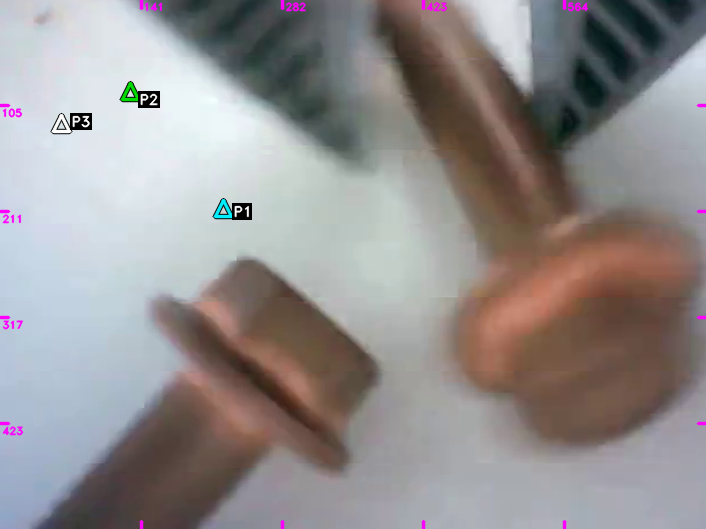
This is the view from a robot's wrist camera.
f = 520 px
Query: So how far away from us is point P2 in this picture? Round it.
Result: 0.10 meters
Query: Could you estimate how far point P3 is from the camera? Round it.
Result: 0.10 meters
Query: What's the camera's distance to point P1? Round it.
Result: 0.11 meters
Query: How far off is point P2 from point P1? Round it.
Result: 0.03 meters
